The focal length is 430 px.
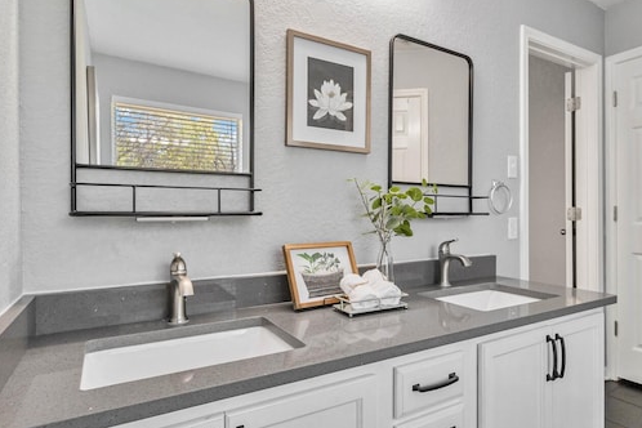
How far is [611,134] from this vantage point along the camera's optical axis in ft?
9.08

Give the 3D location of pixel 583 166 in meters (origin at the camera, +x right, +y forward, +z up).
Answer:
(1.77, 2.83, 0.32)

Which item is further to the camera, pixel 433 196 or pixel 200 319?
pixel 433 196

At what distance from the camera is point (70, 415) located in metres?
0.72

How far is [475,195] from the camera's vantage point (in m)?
2.13

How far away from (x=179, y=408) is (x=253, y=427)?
0.55 feet

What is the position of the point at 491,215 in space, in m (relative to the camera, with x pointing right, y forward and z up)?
(0.89, 2.20, -0.01)

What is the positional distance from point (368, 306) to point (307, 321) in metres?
0.22

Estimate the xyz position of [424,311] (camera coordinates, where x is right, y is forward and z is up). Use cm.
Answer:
(35, 144, -33)

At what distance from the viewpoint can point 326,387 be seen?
97cm

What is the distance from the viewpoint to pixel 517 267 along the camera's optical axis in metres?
2.29

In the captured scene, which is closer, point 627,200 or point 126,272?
point 126,272

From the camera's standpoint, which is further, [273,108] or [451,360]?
[273,108]

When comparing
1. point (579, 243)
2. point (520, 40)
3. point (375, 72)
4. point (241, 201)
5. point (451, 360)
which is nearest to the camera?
point (451, 360)

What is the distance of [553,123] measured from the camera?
11.6ft

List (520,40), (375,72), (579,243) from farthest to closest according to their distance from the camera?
(579,243) → (520,40) → (375,72)

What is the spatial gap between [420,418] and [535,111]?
11.0ft

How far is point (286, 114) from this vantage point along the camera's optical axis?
1.58 m

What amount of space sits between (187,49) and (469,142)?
4.41ft

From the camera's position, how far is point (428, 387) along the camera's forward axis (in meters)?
1.13

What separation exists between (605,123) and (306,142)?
2307 millimetres

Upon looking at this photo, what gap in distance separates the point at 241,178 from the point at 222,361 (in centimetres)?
61

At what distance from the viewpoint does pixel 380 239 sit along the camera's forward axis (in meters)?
1.69
